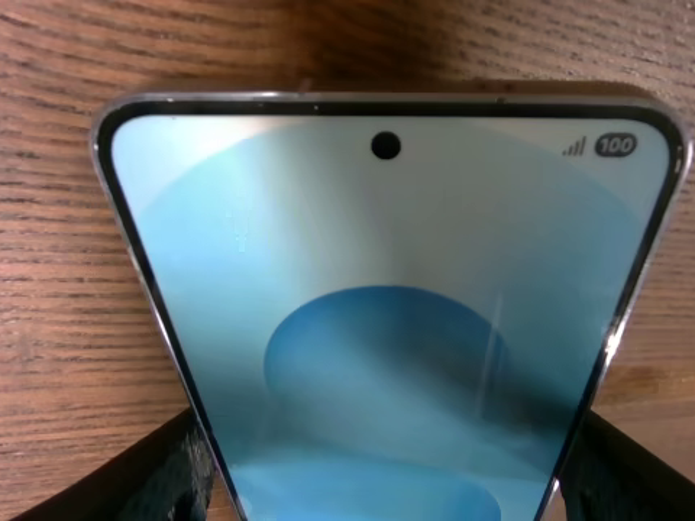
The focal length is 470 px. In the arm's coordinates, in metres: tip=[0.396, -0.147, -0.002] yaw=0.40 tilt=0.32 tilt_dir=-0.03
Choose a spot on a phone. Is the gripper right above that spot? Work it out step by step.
Phone: pixel (394, 239)
Going straight down, the gripper lands at: (388, 428)
Gap right in the image: about -0.002 m
Gap up in the image: about 0.049 m
Image right, in the arm's axes = (cos(yaw), sin(yaw)) = (cos(0.40), sin(0.40)) = (0.921, 0.389)
Image up, in the arm's axes = (-sin(yaw), cos(yaw)) = (-0.389, 0.921)
Move = gap right * image right + gap up * image up = -0.002 * (0.921, 0.389) + 0.049 * (-0.389, 0.921) = (-0.021, 0.044) m
Goal = tip + move = (0.396, -0.147) + (-0.021, 0.044) = (0.375, -0.103) m
Distance to move = sqrt((-0.021)^2 + 0.044^2) = 0.049 m
Lined up (within 0.02 m)? 0.049 >= 0.02, so no
